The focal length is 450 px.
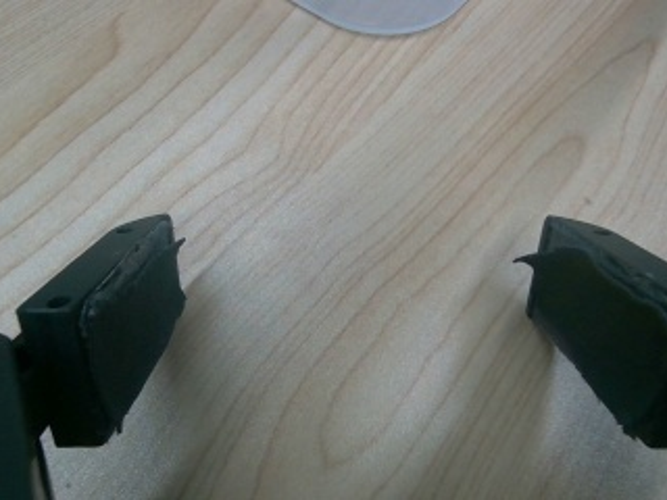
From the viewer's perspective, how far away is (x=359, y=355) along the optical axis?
0.318ft

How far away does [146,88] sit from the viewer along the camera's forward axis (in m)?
0.127

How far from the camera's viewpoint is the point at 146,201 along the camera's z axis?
11.1 cm

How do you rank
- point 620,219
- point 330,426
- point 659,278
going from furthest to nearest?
point 620,219
point 330,426
point 659,278

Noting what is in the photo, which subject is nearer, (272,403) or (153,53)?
(272,403)

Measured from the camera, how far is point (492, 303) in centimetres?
10.3

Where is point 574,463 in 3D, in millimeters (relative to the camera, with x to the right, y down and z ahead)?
(47, 42, 90)

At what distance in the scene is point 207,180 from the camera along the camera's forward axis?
0.375 feet

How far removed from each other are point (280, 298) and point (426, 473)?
0.046 metres

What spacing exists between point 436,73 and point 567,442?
100 millimetres

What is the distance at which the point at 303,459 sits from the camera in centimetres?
8.8

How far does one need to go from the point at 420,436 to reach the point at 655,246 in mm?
74

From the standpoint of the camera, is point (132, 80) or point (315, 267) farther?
point (132, 80)

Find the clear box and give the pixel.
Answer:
[384,11]

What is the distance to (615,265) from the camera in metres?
0.073

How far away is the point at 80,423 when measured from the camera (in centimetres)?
6.5

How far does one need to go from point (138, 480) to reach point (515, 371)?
0.079 metres

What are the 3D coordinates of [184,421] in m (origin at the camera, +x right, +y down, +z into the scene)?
(-0.030, 0.035, 0.090)
